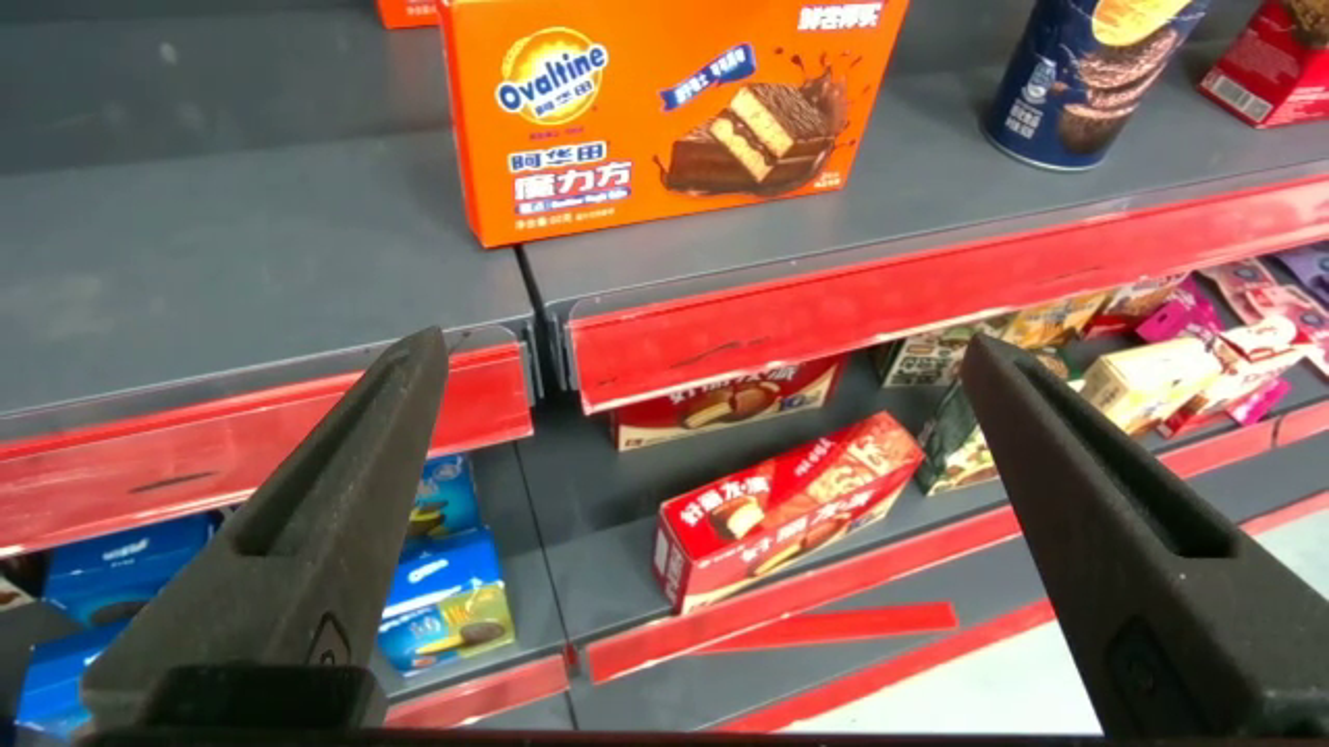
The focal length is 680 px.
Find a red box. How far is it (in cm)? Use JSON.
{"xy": [769, 515], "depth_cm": 53.6}
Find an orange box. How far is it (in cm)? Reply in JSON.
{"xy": [648, 111], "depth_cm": 25.2}
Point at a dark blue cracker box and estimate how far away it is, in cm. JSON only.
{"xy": [445, 623], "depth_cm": 49.2}
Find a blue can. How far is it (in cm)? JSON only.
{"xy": [1095, 48], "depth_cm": 29.7}
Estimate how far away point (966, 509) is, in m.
0.673
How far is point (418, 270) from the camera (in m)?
0.269
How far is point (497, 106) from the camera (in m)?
0.230
